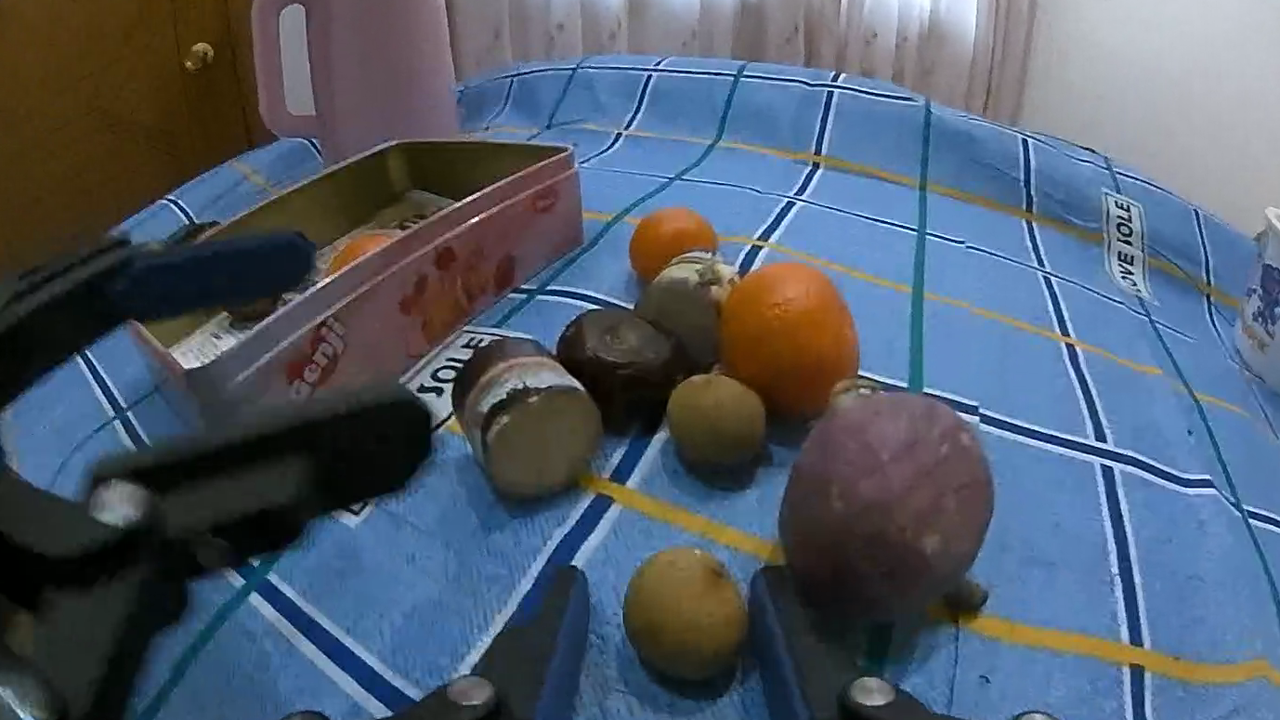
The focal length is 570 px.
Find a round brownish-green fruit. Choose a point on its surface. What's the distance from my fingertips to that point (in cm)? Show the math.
Where the fingertips would meet: at (668, 591), depth ≈ 12.9 cm
Round brownish-green fruit: at (685, 609), depth ≈ 10.7 cm
Forward = object depth − fingertip depth = 10.7 − 12.9 = -2.2 cm
Right of the fingertips ≈ 0.3 cm
Down from the fingertips ≈ -0.3 cm
Distance = √(forward² + right² + down²) = √((-2.2)² + 0.3² + (-0.3)²) = 2.2 cm
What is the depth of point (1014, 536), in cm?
13.7
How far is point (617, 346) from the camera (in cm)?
16.5
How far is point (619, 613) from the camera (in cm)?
12.5
